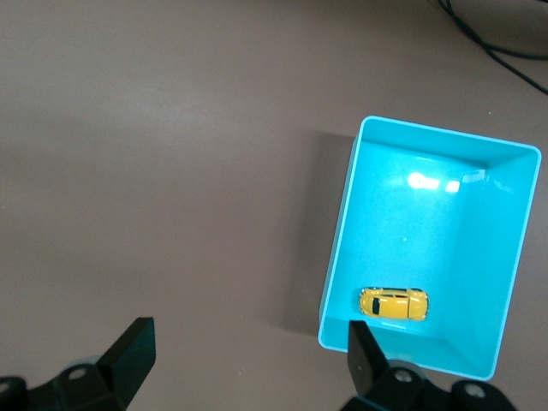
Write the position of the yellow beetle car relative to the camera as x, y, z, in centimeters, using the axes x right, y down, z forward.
(16.2, 14.9, 50.7)
